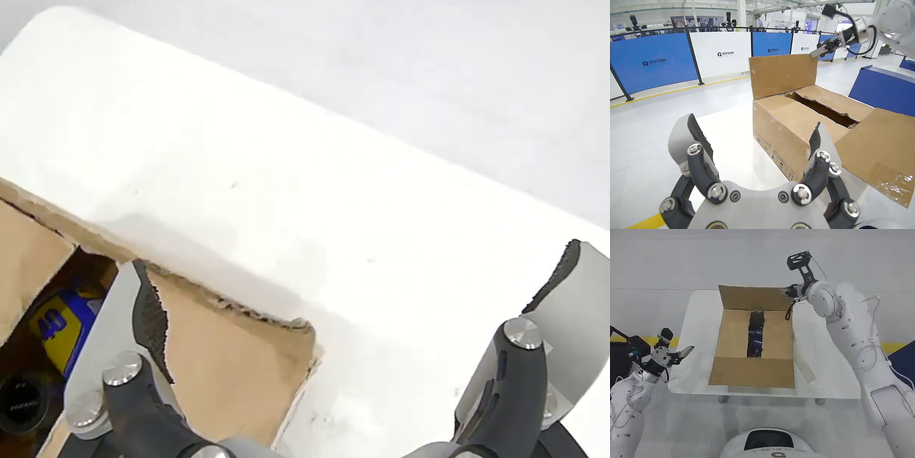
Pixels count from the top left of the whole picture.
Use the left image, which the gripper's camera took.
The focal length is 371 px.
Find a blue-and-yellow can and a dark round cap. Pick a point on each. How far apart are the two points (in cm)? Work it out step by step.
Blue-and-yellow can: pixel (57, 324), depth ≈ 32.1 cm
Dark round cap: pixel (21, 405), depth ≈ 31.4 cm
Gap in the image plane ≈ 7.3 cm
Depth gap = 32.1 - 31.4 = 0.7 cm
Distance = √(gap in the image plane² + depth gap²) = √(7.3² + 0.7²) = 7.3 cm
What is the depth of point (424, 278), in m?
0.400
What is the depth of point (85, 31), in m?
0.483
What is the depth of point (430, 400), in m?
0.373
